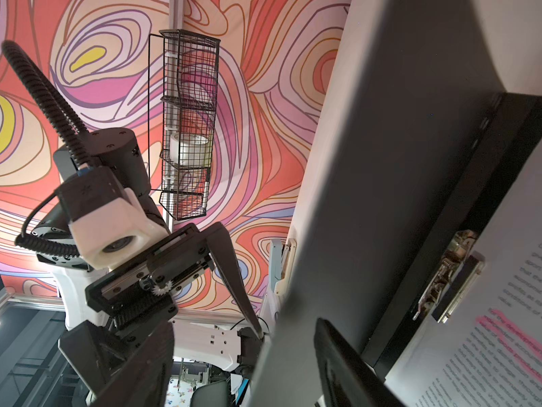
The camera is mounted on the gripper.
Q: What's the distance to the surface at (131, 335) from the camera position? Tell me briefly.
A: Roughly 192 mm from the viewpoint.
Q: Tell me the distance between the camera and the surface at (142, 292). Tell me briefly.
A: Roughly 203 mm.
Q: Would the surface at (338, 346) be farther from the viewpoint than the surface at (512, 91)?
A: No
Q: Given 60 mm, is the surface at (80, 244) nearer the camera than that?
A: No
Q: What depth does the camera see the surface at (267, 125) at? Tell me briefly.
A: It's about 636 mm away.
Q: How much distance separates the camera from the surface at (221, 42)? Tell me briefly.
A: Roughly 546 mm.
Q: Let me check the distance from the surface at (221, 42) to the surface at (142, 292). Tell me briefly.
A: I'd say 566 mm.
